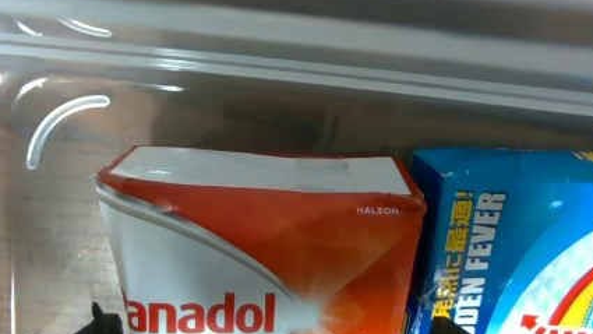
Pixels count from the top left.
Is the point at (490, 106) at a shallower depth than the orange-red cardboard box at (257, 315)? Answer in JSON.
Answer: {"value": false}
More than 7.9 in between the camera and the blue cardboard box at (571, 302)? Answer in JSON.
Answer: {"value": false}
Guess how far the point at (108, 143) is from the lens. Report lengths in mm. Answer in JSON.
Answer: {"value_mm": 126}
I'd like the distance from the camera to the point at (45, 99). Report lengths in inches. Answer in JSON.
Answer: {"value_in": 4.8}
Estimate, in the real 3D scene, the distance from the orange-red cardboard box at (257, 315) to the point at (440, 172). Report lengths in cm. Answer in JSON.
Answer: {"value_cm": 5.3}
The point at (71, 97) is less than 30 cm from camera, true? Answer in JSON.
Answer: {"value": true}
